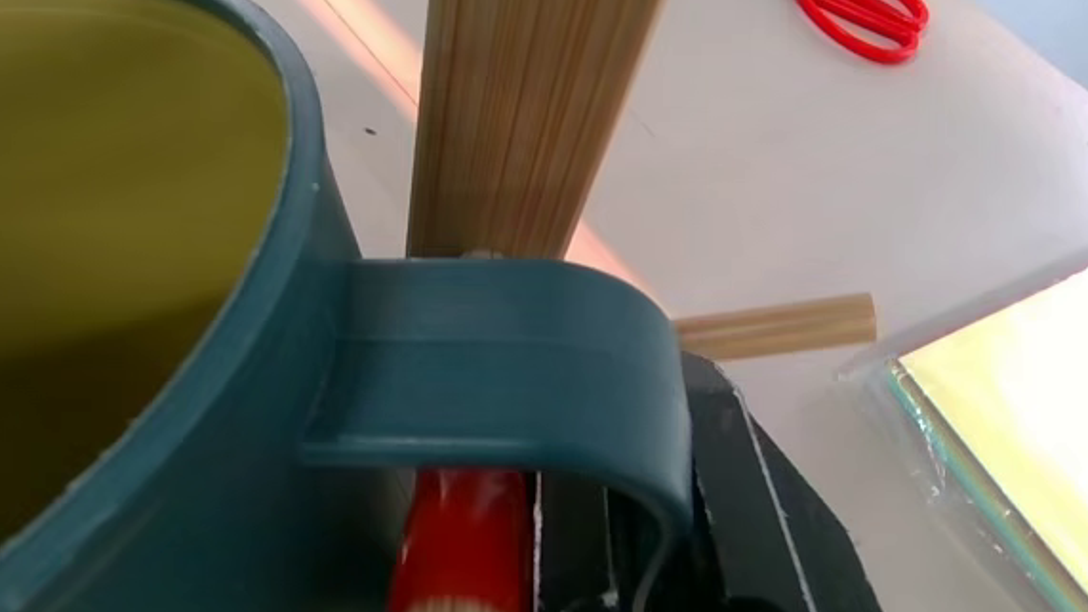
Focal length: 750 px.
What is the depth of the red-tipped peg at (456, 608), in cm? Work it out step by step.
True size: about 1.1 cm
Opposite edges: (389, 608), (530, 608)
Size in pixels = 530 - 389 = 141 px
Distance = focal length * true size / size in pixels = 750 * 1.1 / 141 = 5.9 cm
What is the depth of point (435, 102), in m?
0.10
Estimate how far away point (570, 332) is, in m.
0.06
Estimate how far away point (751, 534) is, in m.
0.06
